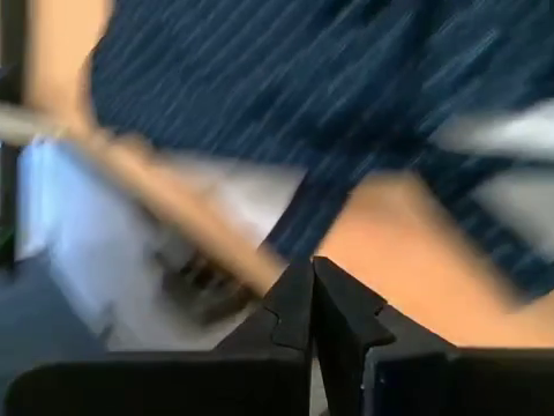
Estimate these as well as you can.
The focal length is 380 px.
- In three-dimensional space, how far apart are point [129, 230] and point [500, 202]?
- 12.9 inches
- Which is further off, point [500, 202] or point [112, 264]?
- Point [112, 264]
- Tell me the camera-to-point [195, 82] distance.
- 11.2 inches
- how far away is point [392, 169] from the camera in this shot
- 7.8 inches
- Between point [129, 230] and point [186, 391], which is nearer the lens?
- Point [186, 391]
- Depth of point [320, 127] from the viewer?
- 8.6 inches
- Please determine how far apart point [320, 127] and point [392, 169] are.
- 1.9 inches
